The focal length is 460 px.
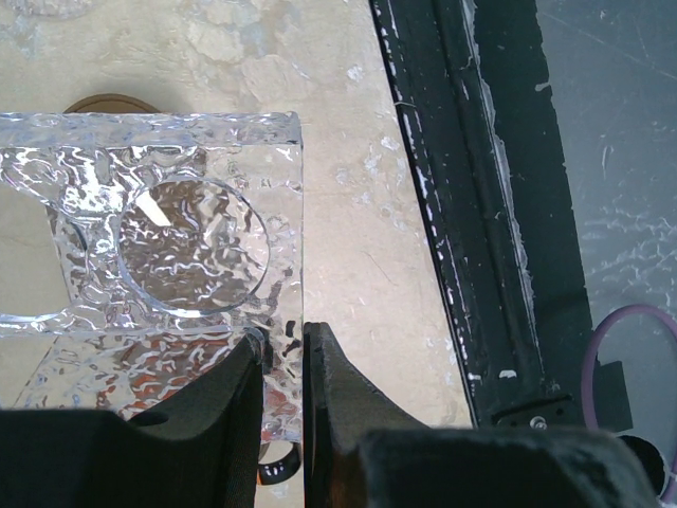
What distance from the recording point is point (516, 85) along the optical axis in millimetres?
344

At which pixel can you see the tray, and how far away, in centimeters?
(111,103), 30.6 centimeters

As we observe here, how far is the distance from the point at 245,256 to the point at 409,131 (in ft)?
0.87

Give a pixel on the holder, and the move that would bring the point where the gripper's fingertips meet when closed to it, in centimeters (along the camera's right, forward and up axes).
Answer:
[181,245], offset (-2.4, -3.7, 2.9)

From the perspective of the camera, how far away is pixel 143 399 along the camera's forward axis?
0.13m

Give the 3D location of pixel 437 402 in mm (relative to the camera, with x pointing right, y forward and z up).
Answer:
(85, 395, -129)

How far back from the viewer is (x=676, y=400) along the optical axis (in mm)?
402

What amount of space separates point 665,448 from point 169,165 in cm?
49.0

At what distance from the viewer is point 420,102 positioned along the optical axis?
0.34 metres

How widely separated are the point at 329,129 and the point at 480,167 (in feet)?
0.40

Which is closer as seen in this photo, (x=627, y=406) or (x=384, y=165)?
(x=384, y=165)

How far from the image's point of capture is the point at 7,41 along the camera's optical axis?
318mm

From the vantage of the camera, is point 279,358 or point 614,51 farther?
point 614,51

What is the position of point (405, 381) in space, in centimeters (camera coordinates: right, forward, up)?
(5.7, 38.9, -10.9)

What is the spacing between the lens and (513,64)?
1.117ft

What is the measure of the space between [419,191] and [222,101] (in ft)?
0.54

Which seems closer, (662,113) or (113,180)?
(113,180)

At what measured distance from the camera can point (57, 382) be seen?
0.12m

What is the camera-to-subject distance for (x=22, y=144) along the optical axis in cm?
9.8
